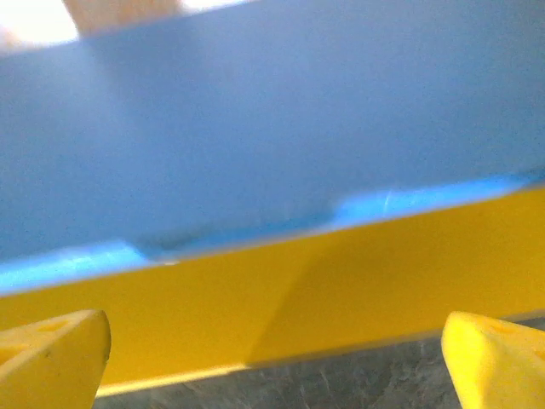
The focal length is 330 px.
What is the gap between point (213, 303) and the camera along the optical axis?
0.229 m

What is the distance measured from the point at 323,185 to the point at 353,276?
0.448ft

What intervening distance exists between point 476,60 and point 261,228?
0.117 metres

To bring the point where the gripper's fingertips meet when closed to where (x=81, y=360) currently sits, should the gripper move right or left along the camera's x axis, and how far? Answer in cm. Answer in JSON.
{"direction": "left", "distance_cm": 4.8}

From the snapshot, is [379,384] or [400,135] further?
[379,384]

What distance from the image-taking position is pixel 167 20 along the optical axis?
22.4 cm

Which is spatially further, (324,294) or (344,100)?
(324,294)

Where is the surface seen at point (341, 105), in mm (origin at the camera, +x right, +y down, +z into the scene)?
(26, -38, 133)

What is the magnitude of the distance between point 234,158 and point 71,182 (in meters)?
0.065

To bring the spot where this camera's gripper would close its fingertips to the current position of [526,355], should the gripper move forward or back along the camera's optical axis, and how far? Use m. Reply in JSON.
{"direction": "back", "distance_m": 0.027}

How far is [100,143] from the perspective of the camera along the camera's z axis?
14.3 cm

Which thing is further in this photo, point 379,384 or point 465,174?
point 379,384

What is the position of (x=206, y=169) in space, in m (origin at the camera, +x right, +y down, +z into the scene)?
(-0.025, -0.012, 0.120)

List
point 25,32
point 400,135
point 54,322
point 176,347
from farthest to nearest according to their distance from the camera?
point 25,32 > point 176,347 > point 400,135 > point 54,322

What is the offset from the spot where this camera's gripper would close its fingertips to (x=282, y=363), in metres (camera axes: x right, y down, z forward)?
(0.004, 0.065, 0.113)

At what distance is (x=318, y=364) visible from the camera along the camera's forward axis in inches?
8.04

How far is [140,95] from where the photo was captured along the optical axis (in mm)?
166

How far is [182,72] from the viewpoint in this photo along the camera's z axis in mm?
175

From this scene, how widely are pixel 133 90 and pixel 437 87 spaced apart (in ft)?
0.470

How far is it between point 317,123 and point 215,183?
45 mm

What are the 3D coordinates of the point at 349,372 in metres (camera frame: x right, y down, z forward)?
(0.044, 0.102, 0.198)

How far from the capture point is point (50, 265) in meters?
0.104

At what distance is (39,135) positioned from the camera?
0.155 metres

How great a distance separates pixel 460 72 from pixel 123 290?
0.250 metres

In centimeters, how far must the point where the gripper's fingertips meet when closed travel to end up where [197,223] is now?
3.9

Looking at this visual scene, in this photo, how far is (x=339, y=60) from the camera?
0.512 ft

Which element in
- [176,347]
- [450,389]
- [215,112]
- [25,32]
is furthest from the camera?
[25,32]
